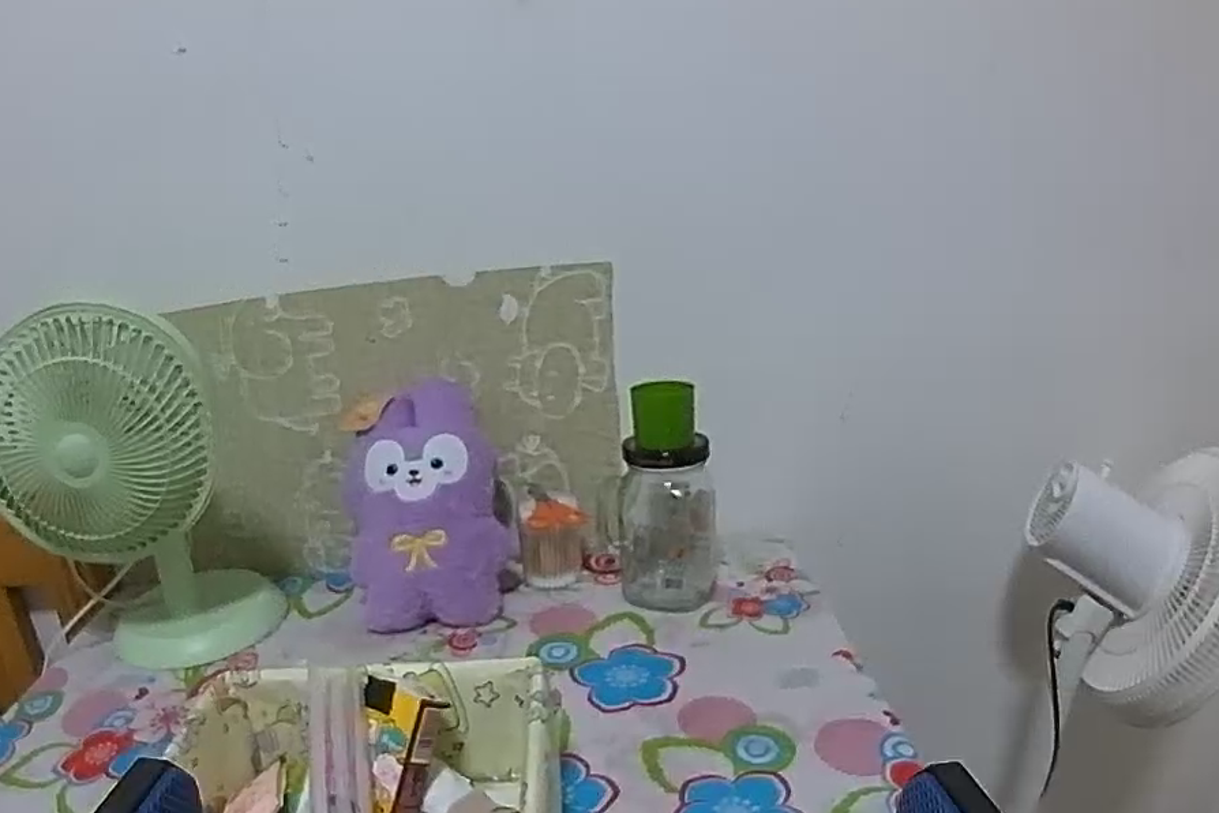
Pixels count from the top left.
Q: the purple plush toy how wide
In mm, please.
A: 123 millimeters
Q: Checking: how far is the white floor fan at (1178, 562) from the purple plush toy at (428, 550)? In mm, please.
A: 693 millimeters
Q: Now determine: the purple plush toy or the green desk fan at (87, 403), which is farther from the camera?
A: The purple plush toy
